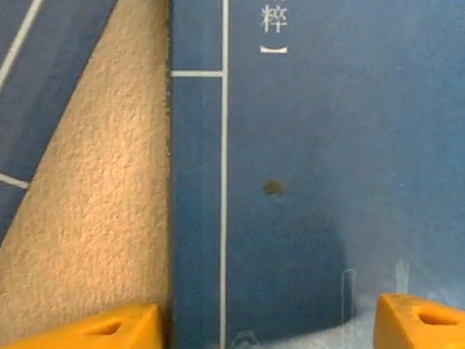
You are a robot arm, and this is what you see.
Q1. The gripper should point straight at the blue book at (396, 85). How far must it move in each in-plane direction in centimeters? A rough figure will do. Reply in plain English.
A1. Correction is 2 cm to the right and 4 cm up.

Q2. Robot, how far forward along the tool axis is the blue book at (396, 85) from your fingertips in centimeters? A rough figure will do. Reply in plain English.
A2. 2 cm.

